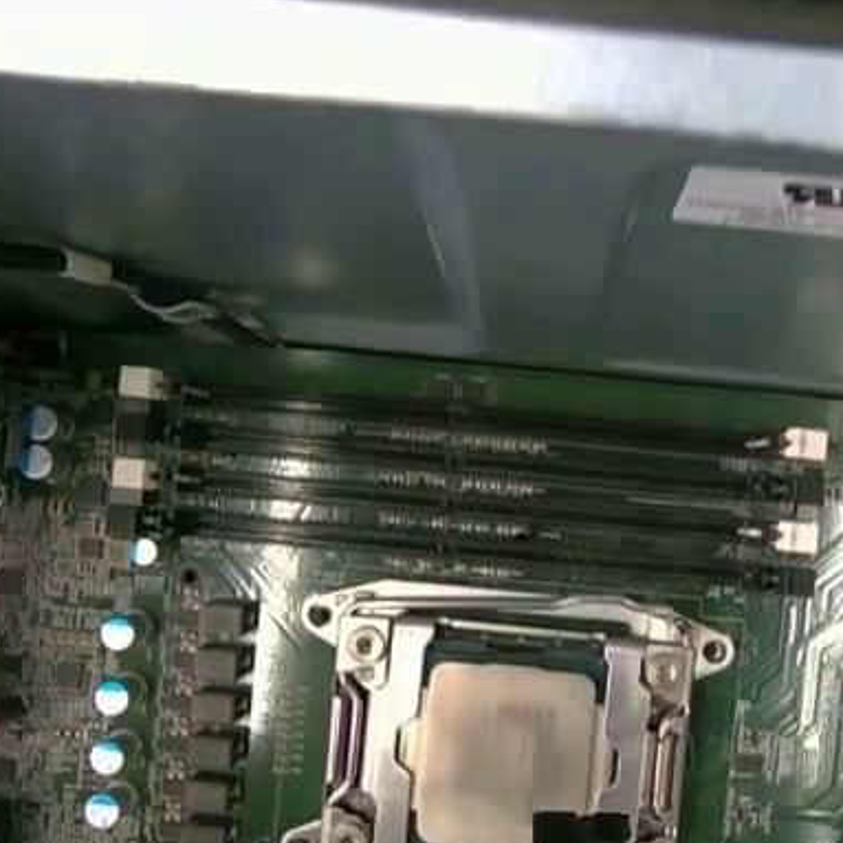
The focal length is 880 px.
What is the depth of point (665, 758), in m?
0.20
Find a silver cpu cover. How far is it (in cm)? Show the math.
Position in the image: (456, 742)
Opposite edges: (333, 732), (681, 765)
Span in the image = √((681 − 333)² + (765 − 732)²) = 350 px
Real span ≈ 8.1 cm
Distance from the camera = focal length × real span ÷ span in the image = 880 × 8.1 ÷ 350 = 20.4 cm
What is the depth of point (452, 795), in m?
0.20
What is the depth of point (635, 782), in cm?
20.1
